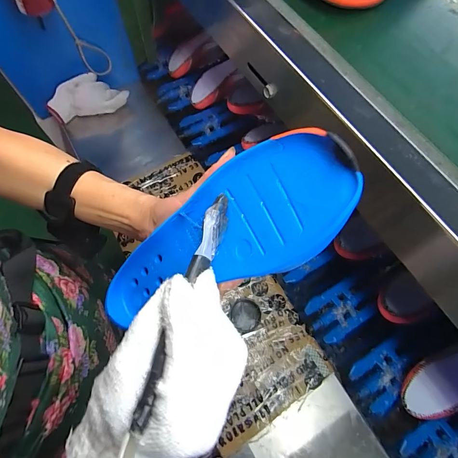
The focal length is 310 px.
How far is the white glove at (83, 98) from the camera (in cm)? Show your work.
Edge pixels: (48, 110), (128, 90)
True span: about 20.1 cm
Span in pixels = sqrt((128 - 48)^2 + (110 - 90)^2) = 82 px
Depth = focal length * true span / span in pixels = 310 * 20.1 / 82 = 76.0 cm
